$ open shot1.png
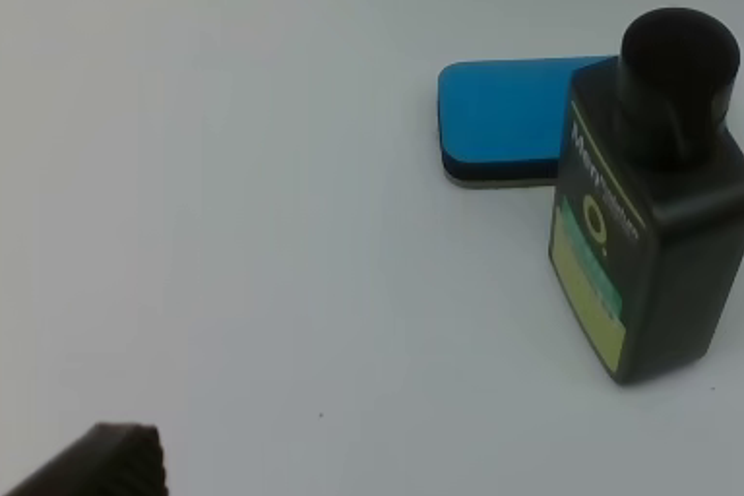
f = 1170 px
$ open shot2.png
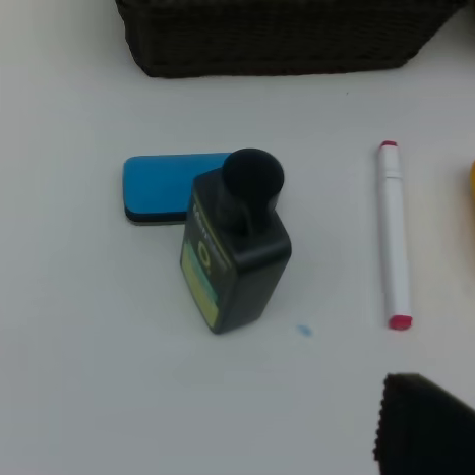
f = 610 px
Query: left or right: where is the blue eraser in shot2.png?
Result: left
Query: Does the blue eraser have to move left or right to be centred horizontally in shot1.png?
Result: left
